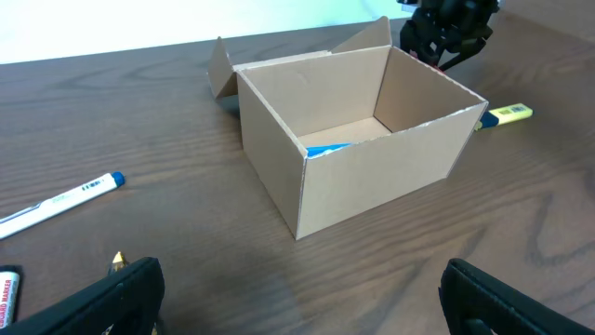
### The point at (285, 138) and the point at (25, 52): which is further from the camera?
point at (25, 52)

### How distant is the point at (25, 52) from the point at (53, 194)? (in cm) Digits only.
33.0

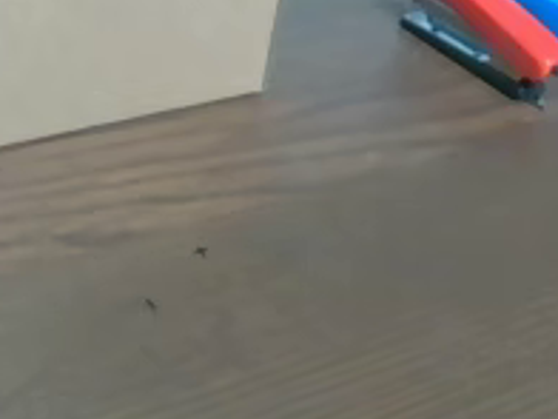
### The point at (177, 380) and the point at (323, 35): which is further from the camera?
point at (323, 35)

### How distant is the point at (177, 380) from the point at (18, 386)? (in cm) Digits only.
5.4

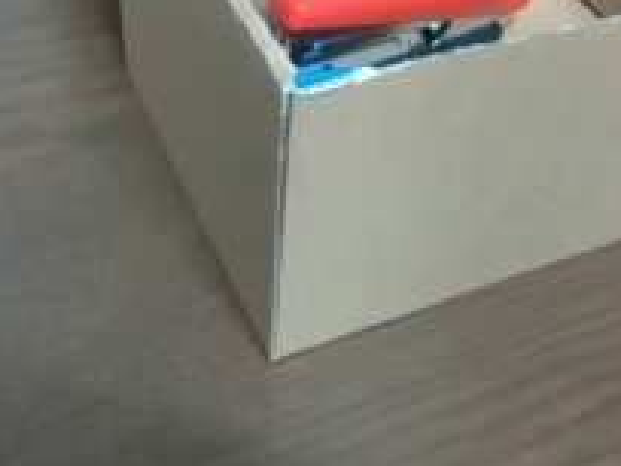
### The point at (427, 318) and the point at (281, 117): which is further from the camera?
point at (427, 318)

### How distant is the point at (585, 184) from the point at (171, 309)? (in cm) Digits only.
12.3

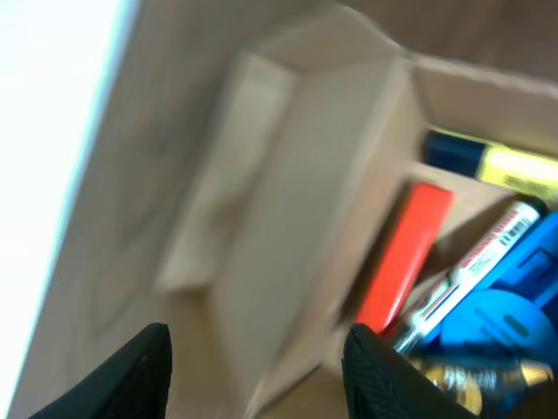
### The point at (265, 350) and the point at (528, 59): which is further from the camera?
point at (528, 59)

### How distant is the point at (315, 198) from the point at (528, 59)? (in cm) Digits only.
16.2

